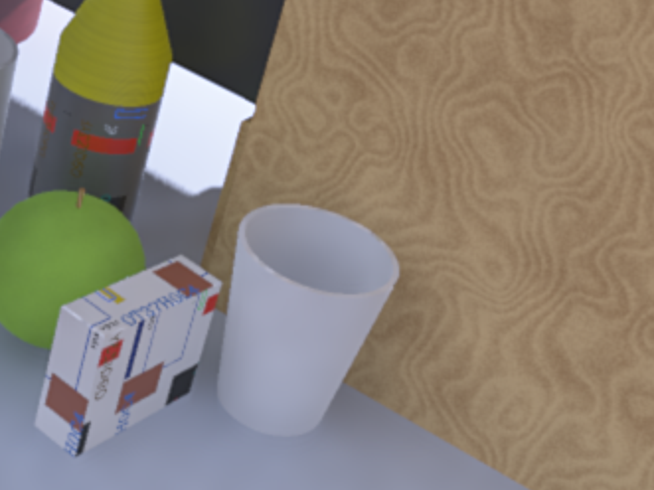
[INFO] 3D distance between the box at (125, 352) and the bottle at (107, 81): 0.143 m
[INFO] viewer distance to the box at (125, 352): 0.577 m
[INFO] the bottle at (107, 81) z distance from camera: 0.638 m
